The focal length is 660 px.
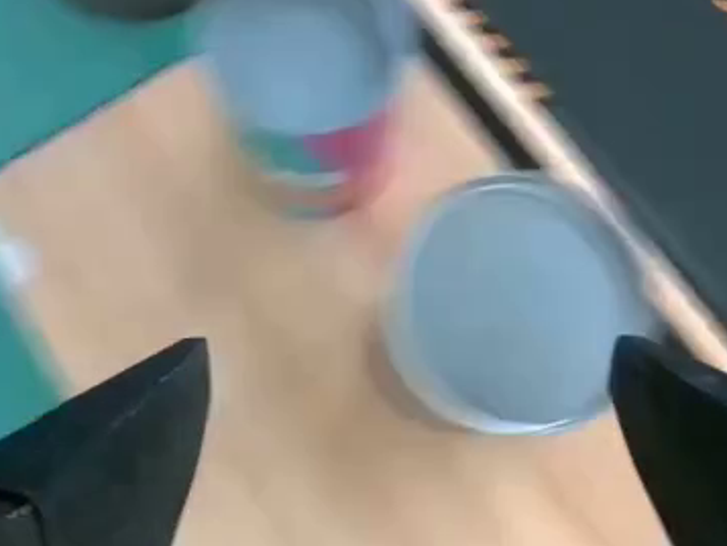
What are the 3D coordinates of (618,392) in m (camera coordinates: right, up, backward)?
(0.041, -0.019, -0.107)

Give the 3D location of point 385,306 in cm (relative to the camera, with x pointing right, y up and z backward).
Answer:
(0.9, -1.3, -25.7)

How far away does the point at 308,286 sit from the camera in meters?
0.258

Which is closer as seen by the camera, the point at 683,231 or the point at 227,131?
the point at 227,131

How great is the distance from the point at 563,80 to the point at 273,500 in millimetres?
231

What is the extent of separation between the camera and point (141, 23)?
0.327 meters

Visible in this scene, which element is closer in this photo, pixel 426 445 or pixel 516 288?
pixel 516 288

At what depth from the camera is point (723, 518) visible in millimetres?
80

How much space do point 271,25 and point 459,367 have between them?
0.112 metres

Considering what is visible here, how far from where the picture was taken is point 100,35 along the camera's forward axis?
0.325 m

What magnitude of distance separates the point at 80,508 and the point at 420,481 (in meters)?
0.192

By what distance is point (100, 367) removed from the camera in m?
0.252

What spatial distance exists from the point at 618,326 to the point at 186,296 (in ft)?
0.530

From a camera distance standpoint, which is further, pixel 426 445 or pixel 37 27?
pixel 37 27

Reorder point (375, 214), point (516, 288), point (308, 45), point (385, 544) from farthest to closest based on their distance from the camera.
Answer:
point (375, 214)
point (385, 544)
point (308, 45)
point (516, 288)

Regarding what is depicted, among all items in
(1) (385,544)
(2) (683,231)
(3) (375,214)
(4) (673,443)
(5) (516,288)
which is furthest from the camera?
(2) (683,231)

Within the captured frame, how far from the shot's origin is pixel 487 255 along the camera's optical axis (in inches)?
6.53

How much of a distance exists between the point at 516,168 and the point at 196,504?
0.179 meters

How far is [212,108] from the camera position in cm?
27.2

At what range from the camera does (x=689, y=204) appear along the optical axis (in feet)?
0.995

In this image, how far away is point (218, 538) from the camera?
0.241 meters

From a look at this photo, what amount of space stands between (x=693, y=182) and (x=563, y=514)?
166 millimetres

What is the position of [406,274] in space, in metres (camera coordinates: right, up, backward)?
(0.011, 0.000, -0.165)
